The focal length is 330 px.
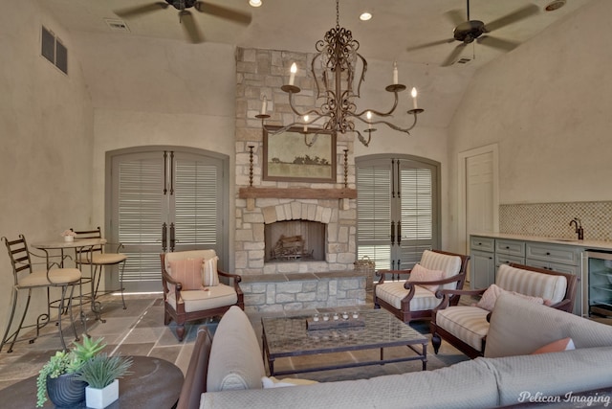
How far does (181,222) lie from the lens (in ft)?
18.6

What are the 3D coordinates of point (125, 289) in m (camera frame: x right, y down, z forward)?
(-2.98, 1.41, 5.43)

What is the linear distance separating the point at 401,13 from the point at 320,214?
9.66 feet

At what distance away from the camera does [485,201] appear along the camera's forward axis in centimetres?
588

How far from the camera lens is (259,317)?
437 cm

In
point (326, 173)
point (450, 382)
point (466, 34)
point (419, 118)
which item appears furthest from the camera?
point (419, 118)

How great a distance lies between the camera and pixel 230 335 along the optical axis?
61.3 inches

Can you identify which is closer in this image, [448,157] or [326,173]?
[326,173]

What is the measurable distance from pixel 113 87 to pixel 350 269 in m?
4.75

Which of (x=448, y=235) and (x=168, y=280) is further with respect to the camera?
(x=448, y=235)

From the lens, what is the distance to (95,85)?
203 inches

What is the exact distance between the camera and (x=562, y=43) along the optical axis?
4359 mm

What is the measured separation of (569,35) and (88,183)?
7.19 meters

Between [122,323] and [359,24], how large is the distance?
4847 millimetres

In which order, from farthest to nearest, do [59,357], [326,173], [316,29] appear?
[326,173] → [316,29] → [59,357]

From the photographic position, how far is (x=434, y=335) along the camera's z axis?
10.5ft

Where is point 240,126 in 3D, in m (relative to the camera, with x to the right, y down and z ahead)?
(-1.00, -1.19, 5.02)

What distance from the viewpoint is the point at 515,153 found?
16.9 feet

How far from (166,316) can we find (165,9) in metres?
3.68

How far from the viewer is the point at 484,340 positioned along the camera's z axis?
2510 millimetres

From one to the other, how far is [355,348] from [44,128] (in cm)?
433

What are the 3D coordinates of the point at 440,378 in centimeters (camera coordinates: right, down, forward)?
(47, 61, 115)

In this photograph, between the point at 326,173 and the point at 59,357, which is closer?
the point at 59,357
